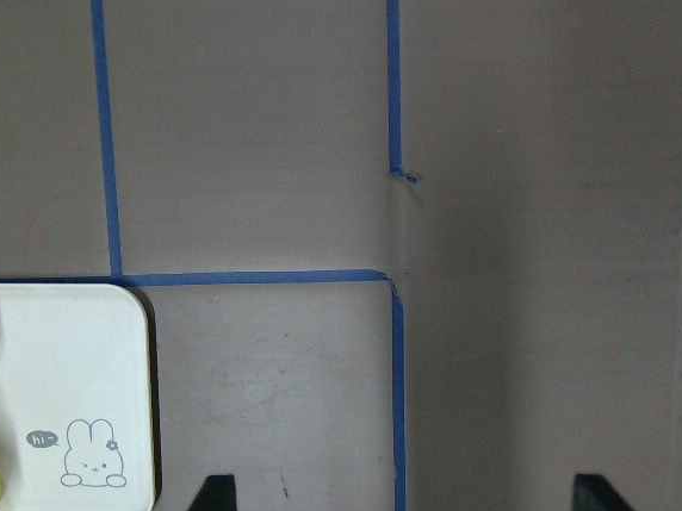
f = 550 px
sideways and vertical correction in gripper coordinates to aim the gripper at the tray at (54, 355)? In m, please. The gripper should go 0.287 m to the left and 0.038 m down.
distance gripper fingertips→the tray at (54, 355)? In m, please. Something like 0.429 m.
